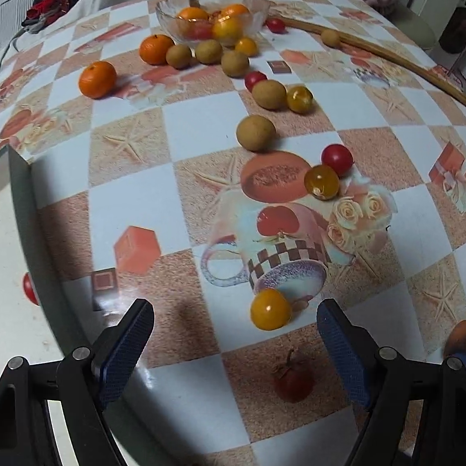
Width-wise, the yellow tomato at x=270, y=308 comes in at 0.8 inches.
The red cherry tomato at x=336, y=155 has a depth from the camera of 5.9 inches.
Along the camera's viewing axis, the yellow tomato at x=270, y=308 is 4.7 inches out.
